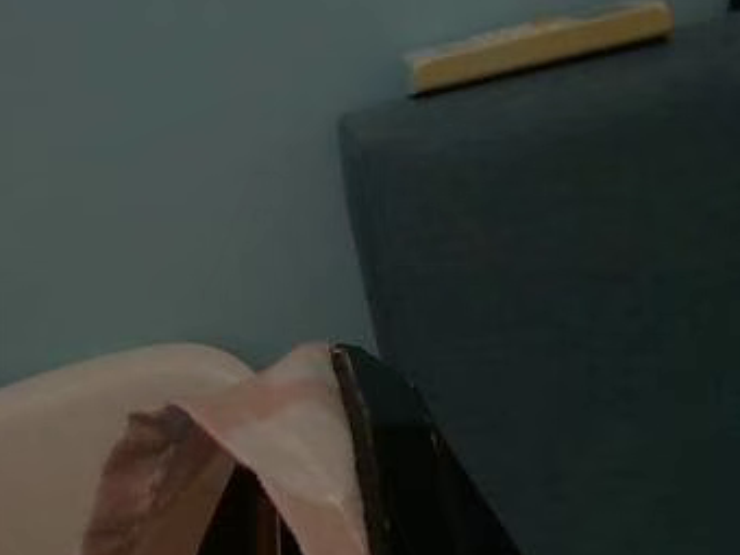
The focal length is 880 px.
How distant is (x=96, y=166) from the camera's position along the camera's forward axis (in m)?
0.561

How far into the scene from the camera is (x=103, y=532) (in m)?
0.091

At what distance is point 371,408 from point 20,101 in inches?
20.73

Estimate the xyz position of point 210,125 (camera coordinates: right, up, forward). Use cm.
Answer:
(-10.4, 10.0, 56.2)

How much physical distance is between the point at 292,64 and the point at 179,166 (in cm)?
9.9

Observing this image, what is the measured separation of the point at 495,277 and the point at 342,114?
14.8 cm

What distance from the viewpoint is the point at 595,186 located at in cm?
50.9

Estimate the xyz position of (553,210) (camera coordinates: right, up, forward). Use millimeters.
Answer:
(102, 38, 510)

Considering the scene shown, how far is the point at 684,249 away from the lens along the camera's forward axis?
1.724 ft

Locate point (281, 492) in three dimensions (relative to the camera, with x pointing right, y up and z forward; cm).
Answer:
(-0.7, -1.8, 7.3)

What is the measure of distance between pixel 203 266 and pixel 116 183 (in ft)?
0.264

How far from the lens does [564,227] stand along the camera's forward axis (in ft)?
1.685

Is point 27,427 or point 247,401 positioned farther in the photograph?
point 27,427

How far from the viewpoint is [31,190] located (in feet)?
1.835

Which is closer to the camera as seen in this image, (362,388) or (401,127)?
(362,388)

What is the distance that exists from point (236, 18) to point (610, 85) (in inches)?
8.98

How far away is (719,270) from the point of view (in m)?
0.532

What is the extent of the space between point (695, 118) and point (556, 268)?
11.0 centimetres

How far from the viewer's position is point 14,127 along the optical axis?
0.547m

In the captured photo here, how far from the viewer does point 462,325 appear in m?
0.527
